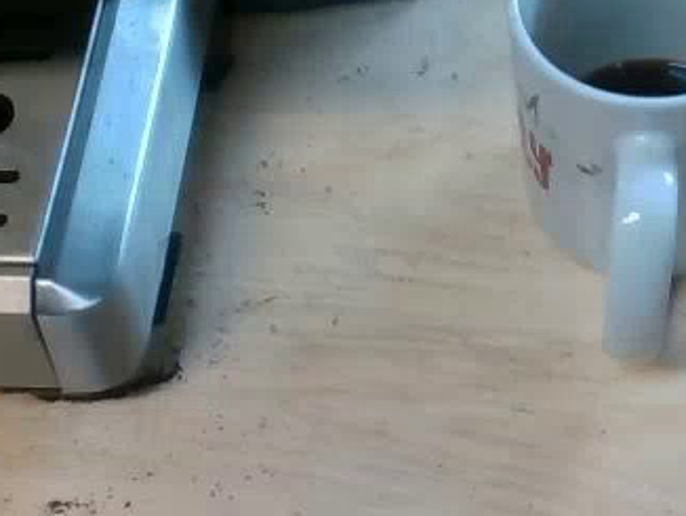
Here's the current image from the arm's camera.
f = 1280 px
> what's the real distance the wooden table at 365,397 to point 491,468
5 centimeters
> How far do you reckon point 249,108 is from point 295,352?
10 centimeters
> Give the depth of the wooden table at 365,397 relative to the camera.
41 centimeters
